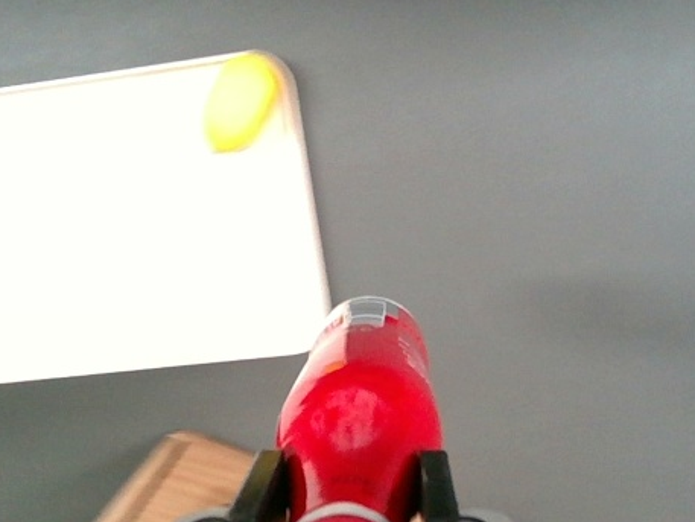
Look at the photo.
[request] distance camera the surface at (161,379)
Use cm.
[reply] Approx. 55.7 centimeters.
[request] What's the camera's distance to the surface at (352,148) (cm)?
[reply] Approx. 49.6 centimeters.
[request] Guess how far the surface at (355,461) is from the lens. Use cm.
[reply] Approx. 13.9 centimeters.
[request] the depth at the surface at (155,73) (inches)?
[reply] Approx. 19.5 inches.
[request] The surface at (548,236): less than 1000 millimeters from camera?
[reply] Yes.
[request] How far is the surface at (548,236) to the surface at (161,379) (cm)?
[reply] Approx. 37.6 centimeters.
